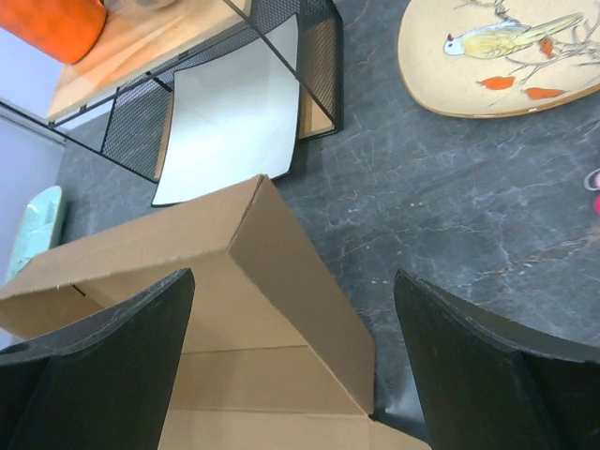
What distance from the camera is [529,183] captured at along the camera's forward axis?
0.284m

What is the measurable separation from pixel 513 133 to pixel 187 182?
352 millimetres

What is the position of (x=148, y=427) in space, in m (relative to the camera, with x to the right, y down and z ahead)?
(-0.043, 0.058, 0.104)

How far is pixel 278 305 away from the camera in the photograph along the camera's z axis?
0.627 feet

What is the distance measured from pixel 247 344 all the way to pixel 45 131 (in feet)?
2.390

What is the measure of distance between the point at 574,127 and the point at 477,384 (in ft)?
0.934

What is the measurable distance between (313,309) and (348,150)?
0.691 ft

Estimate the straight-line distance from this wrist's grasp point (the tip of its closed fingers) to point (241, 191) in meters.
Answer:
0.068

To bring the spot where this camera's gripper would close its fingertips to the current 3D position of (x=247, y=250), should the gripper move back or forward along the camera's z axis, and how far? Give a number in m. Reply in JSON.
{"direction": "forward", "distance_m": 0.026}

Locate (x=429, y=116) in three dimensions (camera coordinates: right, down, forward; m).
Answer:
(0.124, -0.103, 0.345)

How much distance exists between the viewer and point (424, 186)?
328 mm

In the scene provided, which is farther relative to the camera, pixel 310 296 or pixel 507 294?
pixel 507 294

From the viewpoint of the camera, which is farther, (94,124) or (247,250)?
(94,124)

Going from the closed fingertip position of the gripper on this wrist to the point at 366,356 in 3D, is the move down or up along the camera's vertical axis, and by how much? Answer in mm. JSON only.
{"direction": "down", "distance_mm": 81}

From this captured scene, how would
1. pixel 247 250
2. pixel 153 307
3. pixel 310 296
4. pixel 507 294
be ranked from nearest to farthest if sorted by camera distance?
pixel 153 307 < pixel 247 250 < pixel 310 296 < pixel 507 294

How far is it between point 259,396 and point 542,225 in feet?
0.902

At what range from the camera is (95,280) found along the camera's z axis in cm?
22.9

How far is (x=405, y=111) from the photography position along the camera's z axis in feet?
1.185

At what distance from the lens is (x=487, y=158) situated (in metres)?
0.306

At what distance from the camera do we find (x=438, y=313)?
103 mm

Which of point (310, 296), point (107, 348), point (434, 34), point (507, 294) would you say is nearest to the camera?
point (107, 348)

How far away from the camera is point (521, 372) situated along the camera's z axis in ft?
0.215

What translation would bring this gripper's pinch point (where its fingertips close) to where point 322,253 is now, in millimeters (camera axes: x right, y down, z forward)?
(26, 6, 212)

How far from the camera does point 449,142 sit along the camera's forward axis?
1.074 ft

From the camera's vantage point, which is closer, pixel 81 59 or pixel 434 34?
pixel 434 34

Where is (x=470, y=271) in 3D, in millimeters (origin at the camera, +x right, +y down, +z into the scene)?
(135, 36, 287)

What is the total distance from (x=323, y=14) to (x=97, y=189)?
18.55 inches
